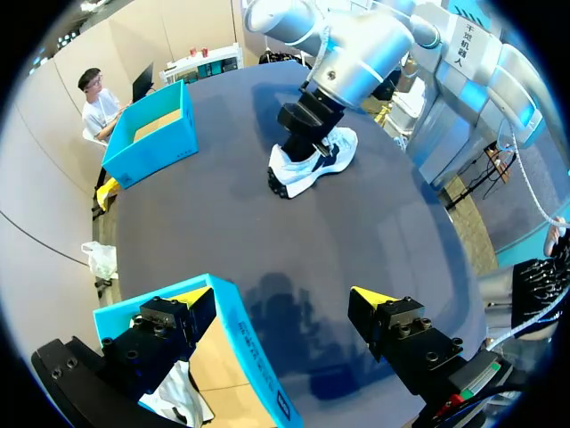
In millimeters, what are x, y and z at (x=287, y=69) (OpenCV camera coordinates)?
(22, -813, 798)

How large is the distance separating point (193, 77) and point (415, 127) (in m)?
2.00

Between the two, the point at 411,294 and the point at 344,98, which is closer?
the point at 344,98

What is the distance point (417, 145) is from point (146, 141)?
1.11 meters

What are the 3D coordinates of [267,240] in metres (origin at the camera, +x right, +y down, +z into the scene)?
(-0.034, 0.047, 0.404)

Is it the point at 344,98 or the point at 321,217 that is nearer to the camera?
the point at 344,98

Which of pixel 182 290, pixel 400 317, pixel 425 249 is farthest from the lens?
pixel 425 249

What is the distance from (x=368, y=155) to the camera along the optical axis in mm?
514

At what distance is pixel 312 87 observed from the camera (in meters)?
0.69

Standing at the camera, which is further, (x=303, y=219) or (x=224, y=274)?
(x=303, y=219)

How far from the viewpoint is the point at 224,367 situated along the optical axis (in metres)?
0.28

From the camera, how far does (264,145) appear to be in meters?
0.52

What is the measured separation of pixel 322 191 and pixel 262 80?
2.247ft

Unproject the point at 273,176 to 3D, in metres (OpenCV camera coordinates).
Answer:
(-0.021, -0.095, 0.416)

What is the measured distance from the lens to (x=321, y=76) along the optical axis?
0.759ft

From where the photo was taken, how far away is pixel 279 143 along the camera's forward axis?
0.53 m

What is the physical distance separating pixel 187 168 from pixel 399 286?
2.112 feet

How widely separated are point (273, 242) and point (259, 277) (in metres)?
0.08

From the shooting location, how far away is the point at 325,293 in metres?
0.36

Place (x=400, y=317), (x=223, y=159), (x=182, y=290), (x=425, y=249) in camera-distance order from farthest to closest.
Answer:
(x=223, y=159)
(x=425, y=249)
(x=182, y=290)
(x=400, y=317)

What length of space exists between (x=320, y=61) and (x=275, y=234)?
1.173ft

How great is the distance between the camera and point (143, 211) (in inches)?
17.07

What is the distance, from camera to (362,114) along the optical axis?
0.61 meters
